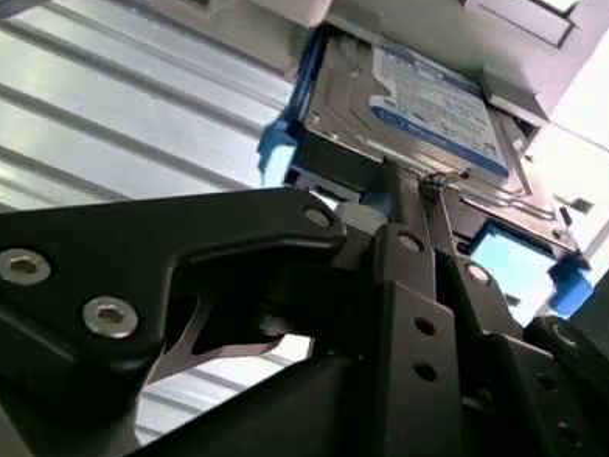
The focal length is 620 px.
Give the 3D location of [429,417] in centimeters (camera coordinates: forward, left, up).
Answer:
(7.4, -1.5, -2.3)

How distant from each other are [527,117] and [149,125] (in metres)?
0.208

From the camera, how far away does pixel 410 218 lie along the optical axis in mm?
133

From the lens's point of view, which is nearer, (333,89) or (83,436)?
(83,436)

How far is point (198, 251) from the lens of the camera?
0.093 metres

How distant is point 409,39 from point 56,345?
0.278 m

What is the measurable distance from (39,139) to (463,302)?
1.074 ft

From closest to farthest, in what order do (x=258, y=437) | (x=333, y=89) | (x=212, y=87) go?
(x=258, y=437) → (x=333, y=89) → (x=212, y=87)

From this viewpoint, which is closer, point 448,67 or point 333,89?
point 333,89

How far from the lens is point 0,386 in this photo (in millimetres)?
75

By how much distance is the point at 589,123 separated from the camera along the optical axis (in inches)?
13.01

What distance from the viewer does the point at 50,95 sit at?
36.0cm

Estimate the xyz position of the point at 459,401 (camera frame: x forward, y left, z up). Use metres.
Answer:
(0.079, -0.020, -0.023)

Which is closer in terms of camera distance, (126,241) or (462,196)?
(126,241)

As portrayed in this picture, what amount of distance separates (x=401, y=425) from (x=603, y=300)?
1433 mm

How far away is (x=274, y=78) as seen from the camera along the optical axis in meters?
0.339

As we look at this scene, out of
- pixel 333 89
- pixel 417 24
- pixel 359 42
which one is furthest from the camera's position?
pixel 417 24

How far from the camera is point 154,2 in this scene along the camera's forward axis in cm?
32.5

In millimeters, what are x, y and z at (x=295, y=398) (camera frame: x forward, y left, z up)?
(80, 1, -22)

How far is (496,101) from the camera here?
286mm

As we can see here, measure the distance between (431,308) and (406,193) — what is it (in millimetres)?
52

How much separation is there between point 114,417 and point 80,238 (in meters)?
0.024

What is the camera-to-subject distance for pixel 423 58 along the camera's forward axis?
0.306 meters
